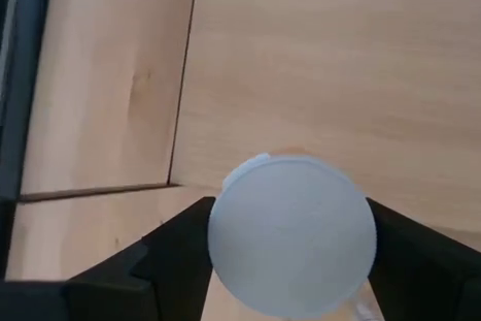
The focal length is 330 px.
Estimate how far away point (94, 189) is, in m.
0.327
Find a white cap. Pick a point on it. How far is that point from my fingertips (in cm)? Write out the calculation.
Where the fingertips would meet: at (288, 216), depth ≈ 11.0 cm
White cap: at (293, 235), depth ≈ 8.4 cm
Ahead = object depth − fingertip depth = 8.4 − 11.0 = -2.6 cm
Right of the fingertips ≈ -0.1 cm
Down from the fingertips ≈ 0.1 cm
Straight-line distance = √(ahead² + right² + down²) = √((-2.6)² + (-0.1)² + 0.1²) = 2.6 cm
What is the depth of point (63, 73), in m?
0.335
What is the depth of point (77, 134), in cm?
33.1
